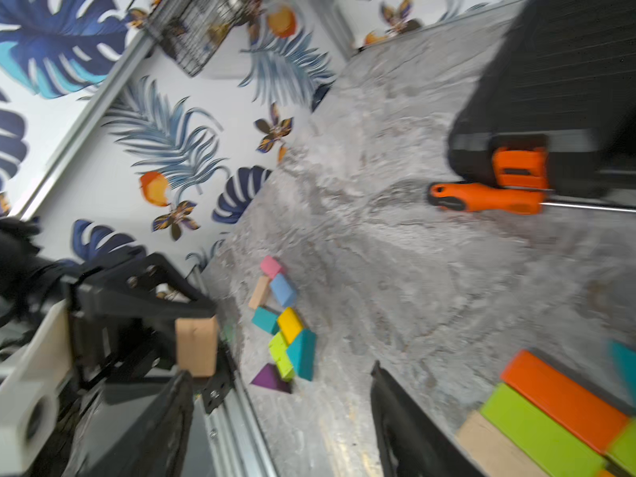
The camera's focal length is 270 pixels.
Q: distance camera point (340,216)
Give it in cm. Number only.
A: 47.3
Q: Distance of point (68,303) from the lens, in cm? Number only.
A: 15.9
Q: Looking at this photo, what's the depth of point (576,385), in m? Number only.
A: 0.221
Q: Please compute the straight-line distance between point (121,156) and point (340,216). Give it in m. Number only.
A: 0.516
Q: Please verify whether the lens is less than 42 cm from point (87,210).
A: no
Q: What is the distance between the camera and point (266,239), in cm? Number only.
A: 58.2
